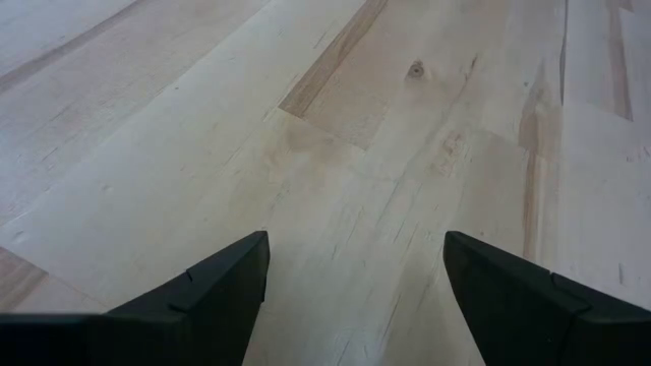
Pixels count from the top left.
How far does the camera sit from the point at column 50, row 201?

~10.8 centimeters

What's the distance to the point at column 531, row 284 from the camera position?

~7.0 centimeters

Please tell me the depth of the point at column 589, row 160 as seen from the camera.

~16.8 centimeters

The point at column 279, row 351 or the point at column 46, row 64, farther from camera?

the point at column 46, row 64

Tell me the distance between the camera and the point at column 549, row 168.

~16.0 centimeters

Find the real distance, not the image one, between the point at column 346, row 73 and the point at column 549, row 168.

~11.0 centimeters

